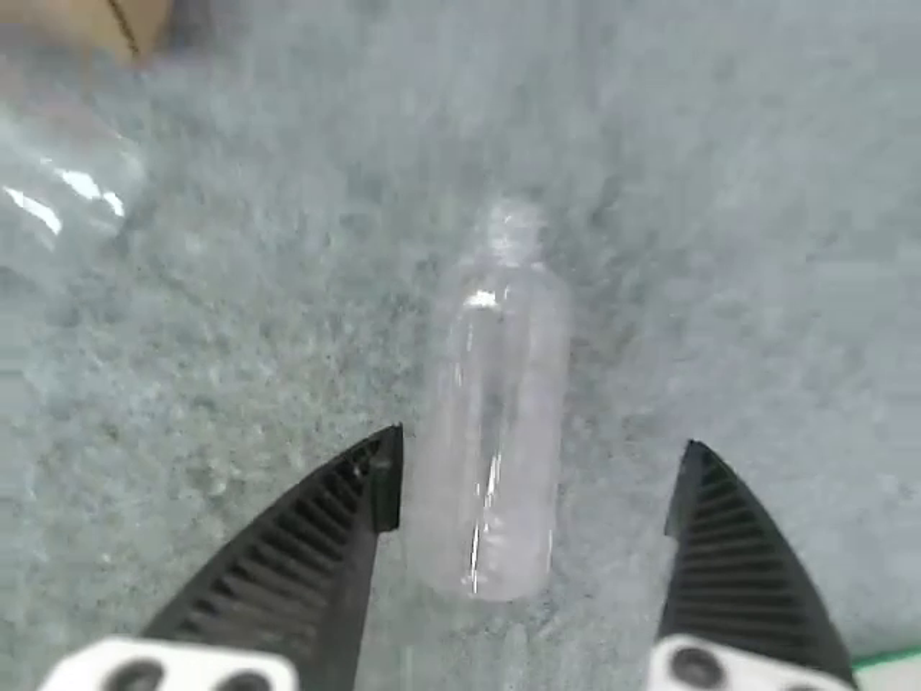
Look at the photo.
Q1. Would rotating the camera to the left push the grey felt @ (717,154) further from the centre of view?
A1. Yes.

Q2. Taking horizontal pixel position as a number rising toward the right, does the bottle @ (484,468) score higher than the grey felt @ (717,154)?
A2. No.

